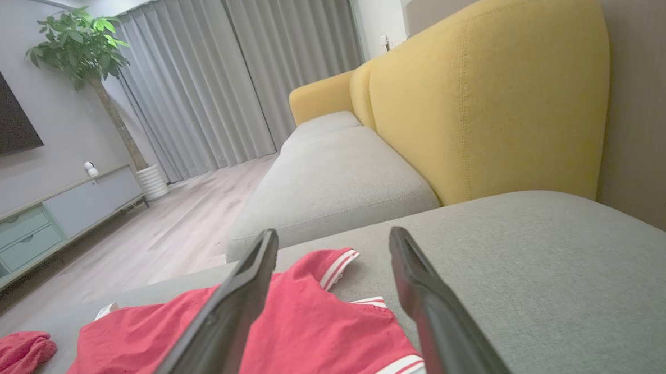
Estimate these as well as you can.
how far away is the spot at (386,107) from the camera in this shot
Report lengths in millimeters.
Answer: About 1176 mm
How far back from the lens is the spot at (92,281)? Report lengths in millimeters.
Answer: About 1540 mm
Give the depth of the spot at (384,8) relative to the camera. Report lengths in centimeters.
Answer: About 205.6 cm
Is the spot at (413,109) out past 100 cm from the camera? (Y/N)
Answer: N
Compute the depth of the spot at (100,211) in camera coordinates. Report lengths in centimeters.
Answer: About 235.5 cm
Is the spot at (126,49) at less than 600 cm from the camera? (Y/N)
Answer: Y
